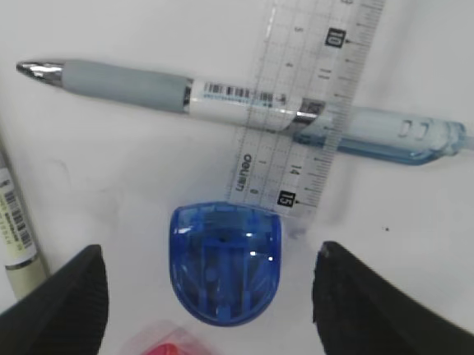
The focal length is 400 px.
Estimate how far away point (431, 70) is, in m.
0.13
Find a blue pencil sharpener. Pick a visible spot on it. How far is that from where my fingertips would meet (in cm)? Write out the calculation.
Where the fingertips would meet: pixel (208, 254), depth ≈ 12.1 cm
Blue pencil sharpener: pixel (226, 262), depth ≈ 13.2 cm
Forward = object depth - fingertip depth = 13.2 - 12.1 = 1.1 cm
Right of the fingertips ≈ 0.6 cm
Down from the fingertips ≈ 0.5 cm
Distance = √(forward² + right² + down²) = √(1.1² + 0.6² + 0.5²) = 1.3 cm
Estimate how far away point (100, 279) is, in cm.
10.9
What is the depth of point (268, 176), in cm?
12.8
